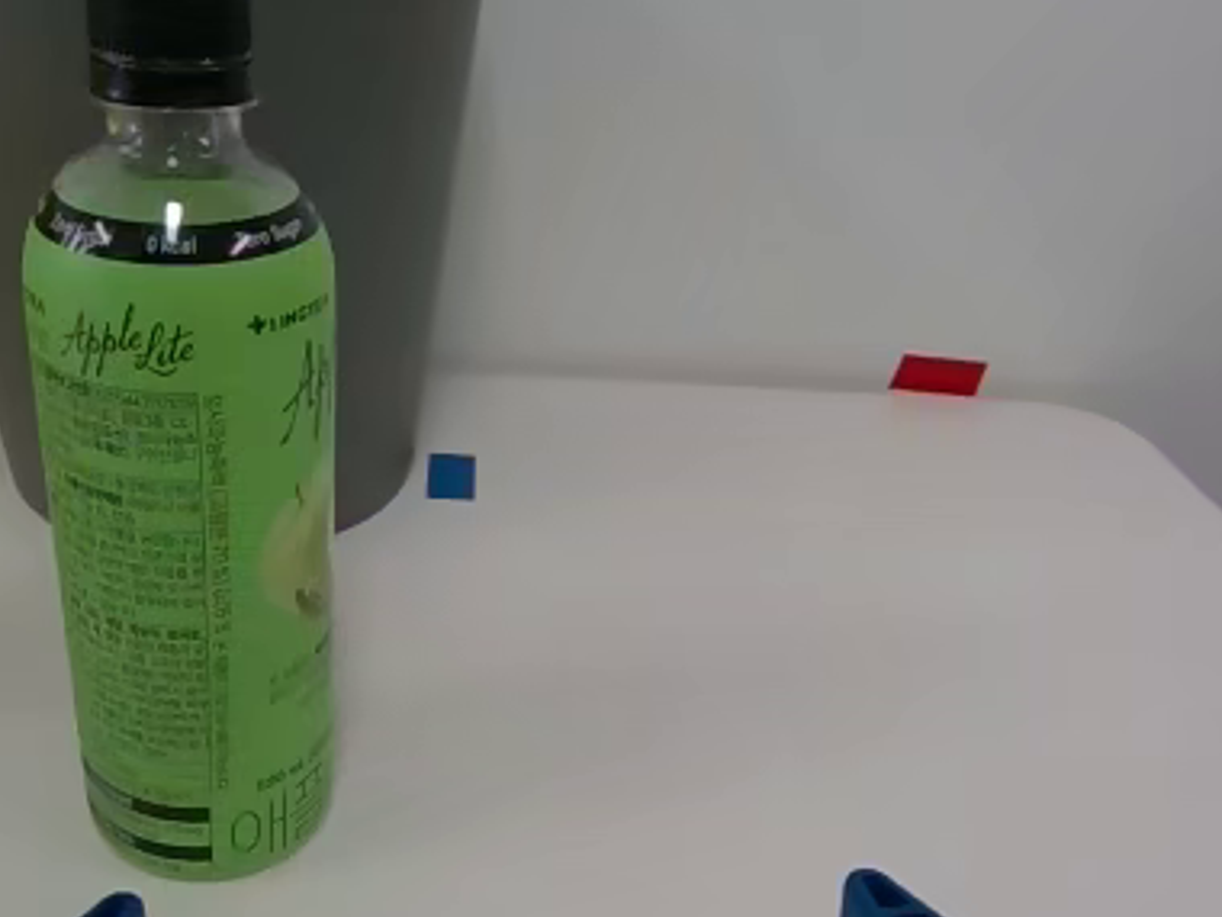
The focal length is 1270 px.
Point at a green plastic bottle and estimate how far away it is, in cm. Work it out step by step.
Location: (191, 455)
Edges: (40, 423), (332, 423)
Size in pixels = 332 - 40 = 292 px
Real size: about 6.0 cm
Distance from the camera = focal length * real size / size in pixels = 1270 * 6.0 / 292 = 26.1 cm
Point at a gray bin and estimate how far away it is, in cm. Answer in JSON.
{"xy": [364, 101], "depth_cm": 37.6}
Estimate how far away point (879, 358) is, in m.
0.61
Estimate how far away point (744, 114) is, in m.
0.55
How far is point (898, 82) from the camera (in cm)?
54.1
